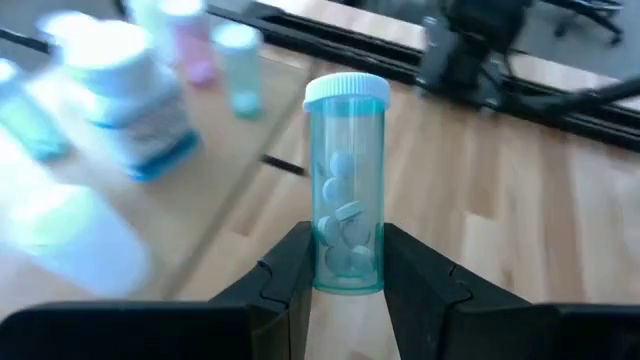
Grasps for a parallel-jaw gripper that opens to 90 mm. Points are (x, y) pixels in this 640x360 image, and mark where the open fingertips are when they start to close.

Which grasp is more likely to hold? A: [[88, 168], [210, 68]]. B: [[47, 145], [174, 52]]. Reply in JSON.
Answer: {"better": "B", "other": "slips"}

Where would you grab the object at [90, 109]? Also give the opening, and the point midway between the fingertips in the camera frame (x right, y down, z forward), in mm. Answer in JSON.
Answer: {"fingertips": [[55, 146], [190, 57]], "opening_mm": 89, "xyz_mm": [-106, -47, 177]}

